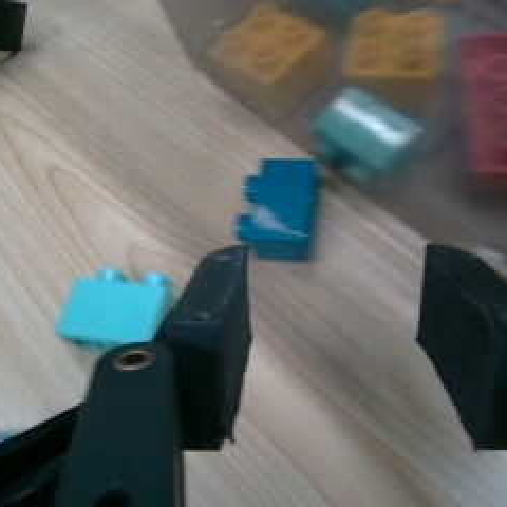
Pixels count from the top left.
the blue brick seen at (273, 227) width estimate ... 0.020 meters
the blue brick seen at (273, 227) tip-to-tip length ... 0.034 meters
